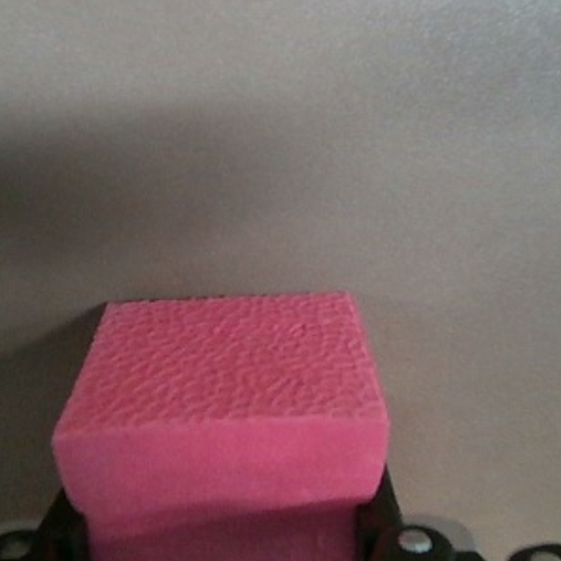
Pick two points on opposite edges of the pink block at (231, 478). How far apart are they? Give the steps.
True size ≈ 5.3 cm
Endpoints: (64, 486), (380, 472)
Apparent size = √((380 - 64)² + (486 - 472)²) = 316 px
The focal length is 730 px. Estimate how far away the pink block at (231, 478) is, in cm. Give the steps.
Distance = focal length × true size / apparent size = 730 × 5.3 / 316 = 12.2 cm
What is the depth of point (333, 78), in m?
0.172
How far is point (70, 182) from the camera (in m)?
0.177
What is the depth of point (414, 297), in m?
0.183
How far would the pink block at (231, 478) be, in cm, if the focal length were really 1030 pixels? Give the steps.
Distance = focal length × true size / apparent size = 1030 × 5.3 / 316 = 17.3 cm
